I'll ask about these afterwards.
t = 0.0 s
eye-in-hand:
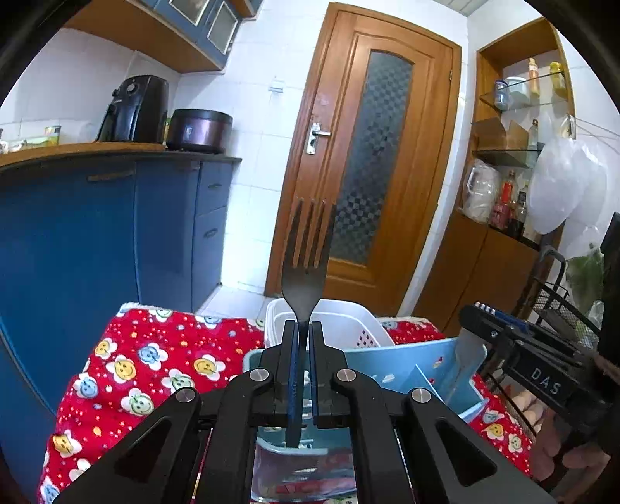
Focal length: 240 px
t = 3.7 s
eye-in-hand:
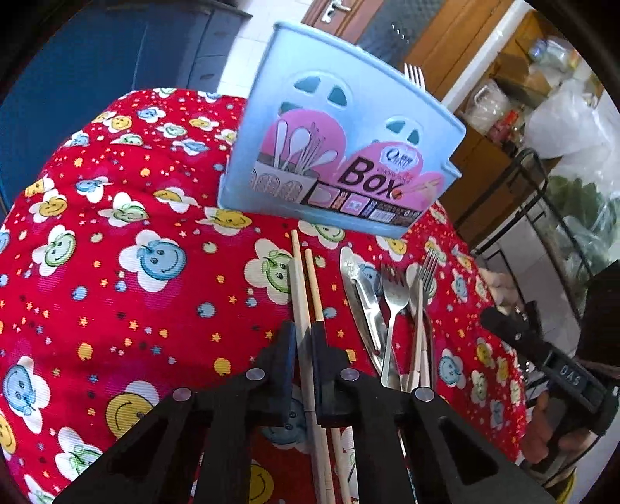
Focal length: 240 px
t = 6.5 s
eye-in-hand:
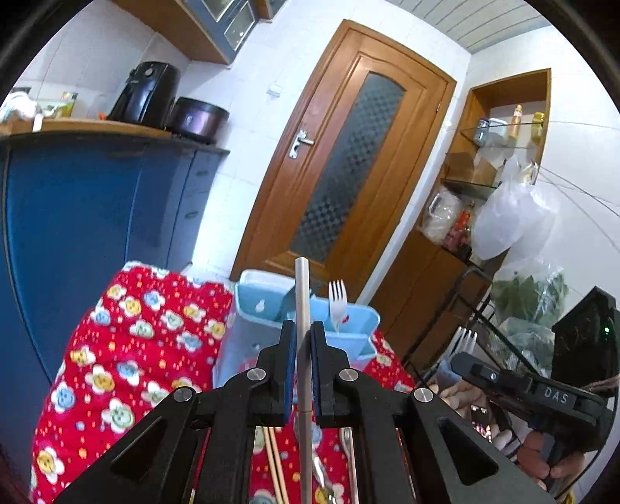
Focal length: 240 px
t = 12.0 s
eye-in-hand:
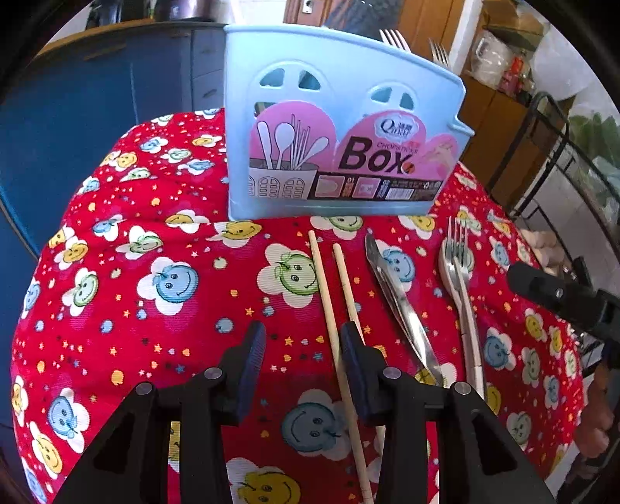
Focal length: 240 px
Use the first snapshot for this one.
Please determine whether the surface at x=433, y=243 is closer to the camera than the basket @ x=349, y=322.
No.
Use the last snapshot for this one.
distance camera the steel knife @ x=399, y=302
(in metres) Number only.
0.141
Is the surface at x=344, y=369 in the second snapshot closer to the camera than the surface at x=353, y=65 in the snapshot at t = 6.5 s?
Yes.
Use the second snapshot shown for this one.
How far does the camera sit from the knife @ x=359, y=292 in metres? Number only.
0.165
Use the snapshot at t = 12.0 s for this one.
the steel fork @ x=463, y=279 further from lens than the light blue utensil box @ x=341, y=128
Yes.
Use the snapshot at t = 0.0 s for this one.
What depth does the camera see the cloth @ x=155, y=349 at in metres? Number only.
0.242
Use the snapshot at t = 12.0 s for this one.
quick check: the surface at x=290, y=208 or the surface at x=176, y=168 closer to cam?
surface at x=290, y=208
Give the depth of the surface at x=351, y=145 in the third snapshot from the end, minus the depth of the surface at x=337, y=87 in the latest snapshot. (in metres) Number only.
0.033
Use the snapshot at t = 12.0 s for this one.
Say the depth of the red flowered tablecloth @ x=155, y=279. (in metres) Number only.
0.122
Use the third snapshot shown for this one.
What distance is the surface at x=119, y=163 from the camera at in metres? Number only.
0.439
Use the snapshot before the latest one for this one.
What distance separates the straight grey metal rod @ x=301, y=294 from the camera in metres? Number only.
0.134
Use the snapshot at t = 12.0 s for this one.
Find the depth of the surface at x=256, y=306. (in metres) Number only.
0.129
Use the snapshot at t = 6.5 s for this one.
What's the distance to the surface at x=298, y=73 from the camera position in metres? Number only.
1.066
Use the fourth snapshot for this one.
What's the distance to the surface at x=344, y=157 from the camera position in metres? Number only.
0.137
